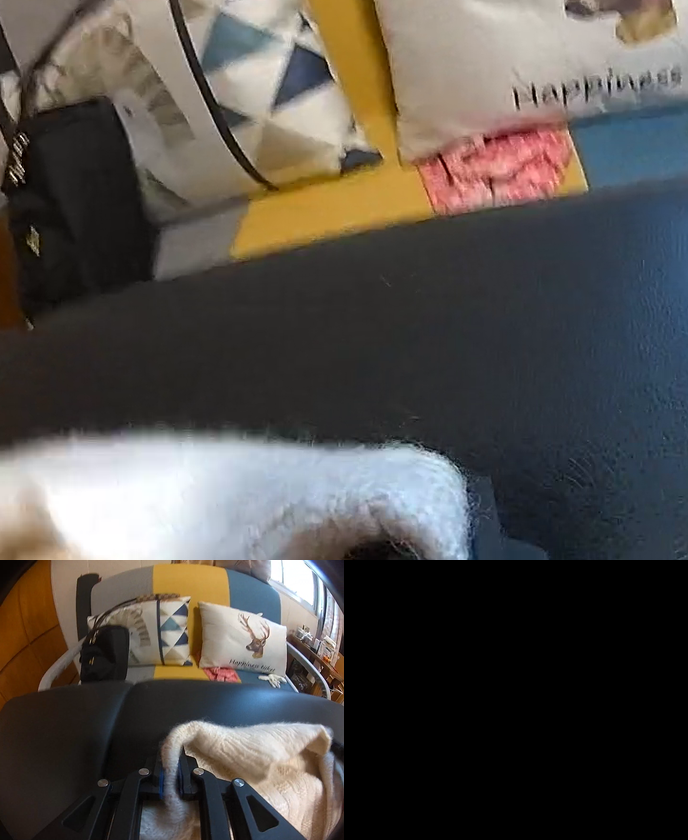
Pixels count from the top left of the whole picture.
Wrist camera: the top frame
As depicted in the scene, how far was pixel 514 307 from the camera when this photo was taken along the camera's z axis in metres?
0.186

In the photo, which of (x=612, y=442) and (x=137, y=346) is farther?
(x=137, y=346)

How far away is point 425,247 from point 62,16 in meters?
0.768

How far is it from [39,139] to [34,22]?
324 mm

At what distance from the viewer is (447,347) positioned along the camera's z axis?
0.615ft

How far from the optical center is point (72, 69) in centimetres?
64.7

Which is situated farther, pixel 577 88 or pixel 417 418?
pixel 577 88

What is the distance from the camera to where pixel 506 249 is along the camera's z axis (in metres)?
0.204

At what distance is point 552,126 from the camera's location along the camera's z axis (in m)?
0.531

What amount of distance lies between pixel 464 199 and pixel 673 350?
380mm

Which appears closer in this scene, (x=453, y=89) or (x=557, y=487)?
(x=557, y=487)

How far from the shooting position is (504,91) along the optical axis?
513 mm

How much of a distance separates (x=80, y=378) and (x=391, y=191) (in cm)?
38.7

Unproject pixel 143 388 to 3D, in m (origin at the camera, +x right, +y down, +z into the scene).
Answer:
(-0.090, 0.046, 0.246)

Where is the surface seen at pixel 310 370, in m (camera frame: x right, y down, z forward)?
(-0.013, 0.032, 0.208)

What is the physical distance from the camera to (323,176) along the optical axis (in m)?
0.647

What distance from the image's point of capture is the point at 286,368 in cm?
21.4

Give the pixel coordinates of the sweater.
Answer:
(162, 531)
